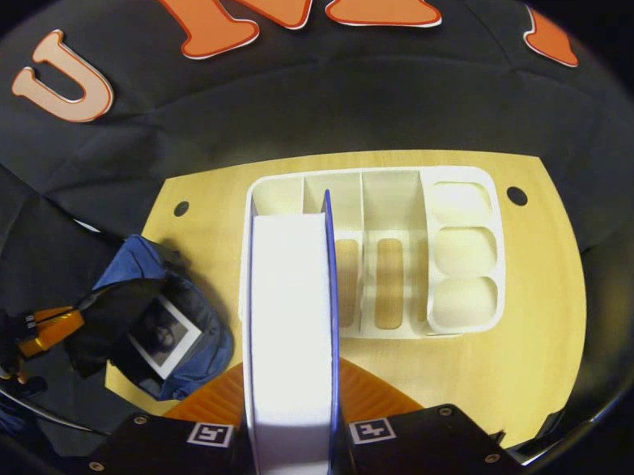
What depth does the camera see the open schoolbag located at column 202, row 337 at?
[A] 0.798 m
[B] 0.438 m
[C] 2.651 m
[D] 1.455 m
B
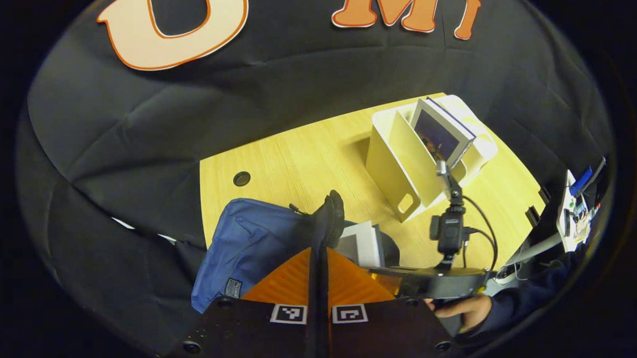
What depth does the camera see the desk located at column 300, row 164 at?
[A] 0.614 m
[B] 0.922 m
A
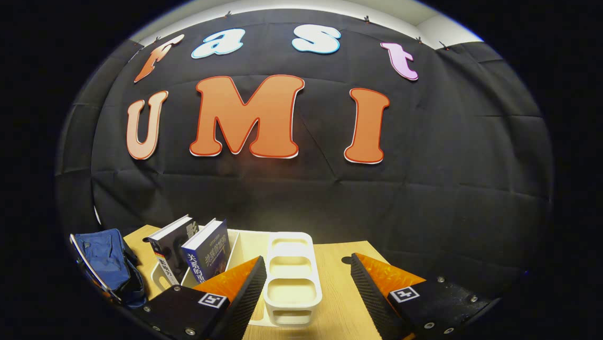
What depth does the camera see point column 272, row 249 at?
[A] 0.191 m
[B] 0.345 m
B
